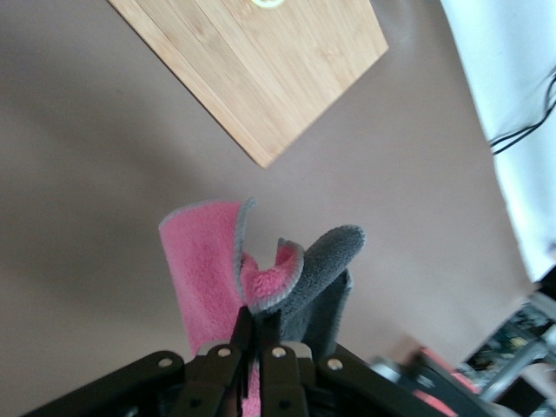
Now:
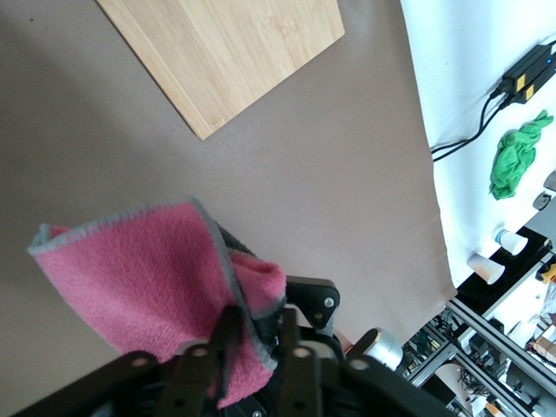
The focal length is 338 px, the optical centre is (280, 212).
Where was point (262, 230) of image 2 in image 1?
hidden
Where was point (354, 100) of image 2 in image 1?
[403, 108]
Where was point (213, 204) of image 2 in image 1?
[277, 224]
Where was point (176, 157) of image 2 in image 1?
[242, 186]
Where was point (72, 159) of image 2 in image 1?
[157, 200]
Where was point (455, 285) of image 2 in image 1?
[533, 278]
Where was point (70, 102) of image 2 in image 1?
[153, 153]
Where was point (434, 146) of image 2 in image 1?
[494, 138]
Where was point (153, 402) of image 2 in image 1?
on the gripper
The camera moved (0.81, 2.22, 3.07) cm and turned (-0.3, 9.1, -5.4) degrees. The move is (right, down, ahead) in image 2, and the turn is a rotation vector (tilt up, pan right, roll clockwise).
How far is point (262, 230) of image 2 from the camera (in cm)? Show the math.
In image 1: hidden, so can't triangulate
Depth: about 57.1 cm
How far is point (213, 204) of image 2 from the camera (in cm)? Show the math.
In image 1: (277, 224)
Lens distortion: small
Without the rotation = (277, 224) rotated by (0.3, -9.1, 5.4) degrees = (222, 219)
Parallax in y = 219 - 204 = 15 px
Pixels from centre = 219 - 212 = 7 px
Depth = (focal length * move down - pixels from centre * move ahead) / parallax = (338 * 2.22 - 7 * 3.07) / 15 = (750.36 - 21.49) / 15 = 728.87 / 15 = 48.6 cm
